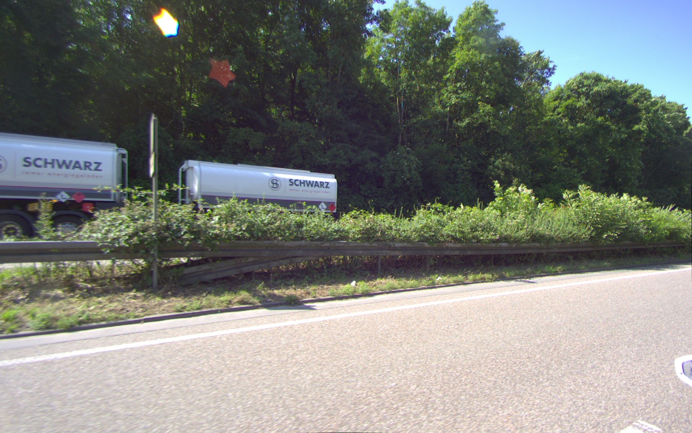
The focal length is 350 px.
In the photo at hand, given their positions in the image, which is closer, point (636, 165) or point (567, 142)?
point (567, 142)

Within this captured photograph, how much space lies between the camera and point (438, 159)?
3607cm

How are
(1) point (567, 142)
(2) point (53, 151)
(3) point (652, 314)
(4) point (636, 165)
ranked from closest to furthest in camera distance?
(3) point (652, 314) < (2) point (53, 151) < (1) point (567, 142) < (4) point (636, 165)

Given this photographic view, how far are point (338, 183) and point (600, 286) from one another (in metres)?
10.5

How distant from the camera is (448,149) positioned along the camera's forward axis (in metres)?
35.9

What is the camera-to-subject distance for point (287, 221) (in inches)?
292

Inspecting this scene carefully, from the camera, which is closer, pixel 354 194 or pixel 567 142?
pixel 354 194

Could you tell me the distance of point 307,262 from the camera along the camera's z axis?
7.63 m

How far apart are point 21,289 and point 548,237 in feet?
40.3

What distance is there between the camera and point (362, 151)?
2624cm

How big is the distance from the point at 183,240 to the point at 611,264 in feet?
43.4

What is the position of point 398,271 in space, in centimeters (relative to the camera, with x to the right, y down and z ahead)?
(117, 118, 830)

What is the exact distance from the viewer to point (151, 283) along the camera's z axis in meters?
6.01

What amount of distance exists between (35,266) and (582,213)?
579 inches

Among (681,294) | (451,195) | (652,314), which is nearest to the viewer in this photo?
(652,314)

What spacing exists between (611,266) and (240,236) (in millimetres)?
12091

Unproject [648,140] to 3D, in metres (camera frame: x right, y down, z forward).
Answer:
(48.30, -12.11, 57.17)

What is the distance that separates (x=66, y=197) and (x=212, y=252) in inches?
299

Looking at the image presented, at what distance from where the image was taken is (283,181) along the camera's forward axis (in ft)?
47.9

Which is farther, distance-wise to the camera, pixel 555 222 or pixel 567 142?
pixel 567 142

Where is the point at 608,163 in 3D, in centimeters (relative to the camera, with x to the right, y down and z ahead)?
(4131, -845, 5633)

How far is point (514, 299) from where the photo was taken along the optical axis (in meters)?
6.52

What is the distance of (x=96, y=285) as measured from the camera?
18.9 feet
